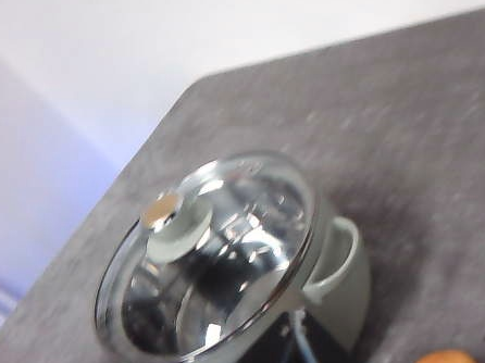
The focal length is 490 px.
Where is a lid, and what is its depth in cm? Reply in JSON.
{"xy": [206, 257], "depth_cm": 52.9}
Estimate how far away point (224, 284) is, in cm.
54.3
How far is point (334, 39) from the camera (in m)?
0.888
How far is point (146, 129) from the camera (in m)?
1.398
